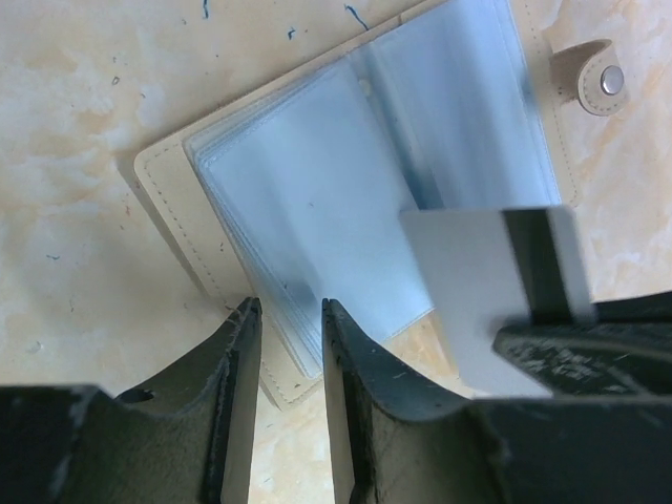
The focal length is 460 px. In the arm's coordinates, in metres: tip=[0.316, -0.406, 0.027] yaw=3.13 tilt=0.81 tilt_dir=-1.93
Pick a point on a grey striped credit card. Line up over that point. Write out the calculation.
Grey striped credit card: at (488, 282)
Spot straight below the gripper: (281, 304)
Error right in the image ≈ 0.060 m
Error up in the image ≈ 0.010 m
Image right, in the arm's axes = (cos(yaw), sin(yaw)) = (cos(3.13), sin(3.13)) = (-1.000, 0.012)
Image up, in the arm's axes = (-sin(yaw), cos(yaw)) = (-0.012, -1.000)
Move = error right × image right + error up × image up = 0.060 × (-1.000, 0.012) + 0.010 × (-0.012, -1.000) = (-0.060, -0.009) m
Goal = tip + move = (0.316, -0.406) + (-0.060, -0.009) = (0.256, -0.415) m
Length of the move = √((-0.060)² + (-0.009)²) = 0.061 m
Lined up before the move (within 0.02 m)? 0.061 ≥ 0.02, so no
